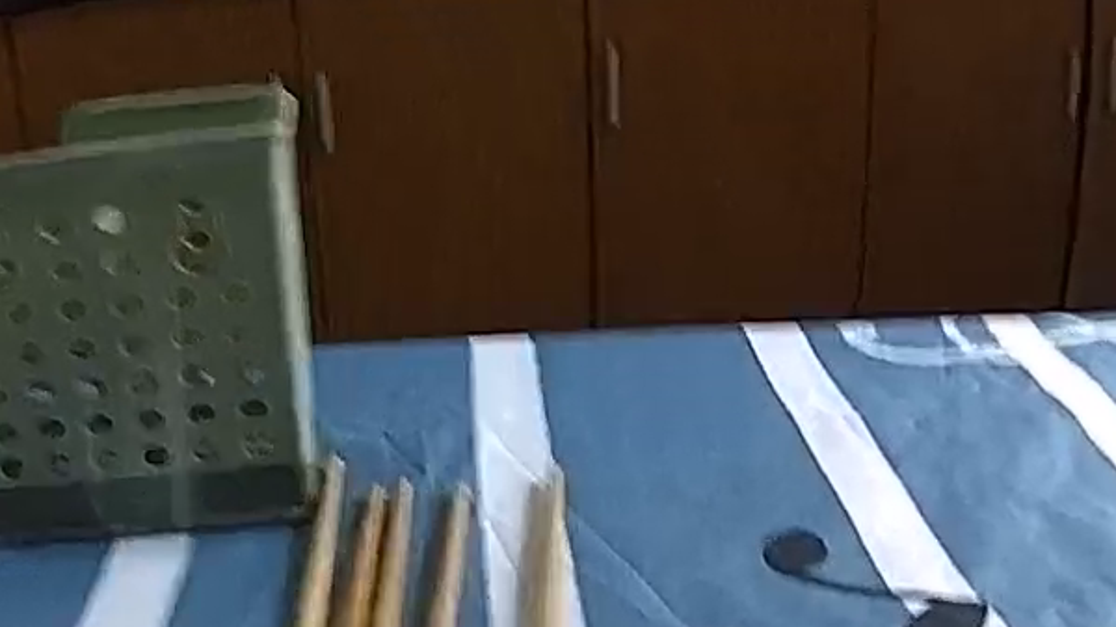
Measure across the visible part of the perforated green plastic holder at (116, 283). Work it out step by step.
True size: about 15.6 cm
Edge pixels: (87, 105), (122, 533)
Size in the image = sqrt((122 - 87)^2 + (533 - 105)^2) = 429 px
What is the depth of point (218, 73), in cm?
142.8
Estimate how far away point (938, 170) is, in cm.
155.4
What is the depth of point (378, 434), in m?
0.46
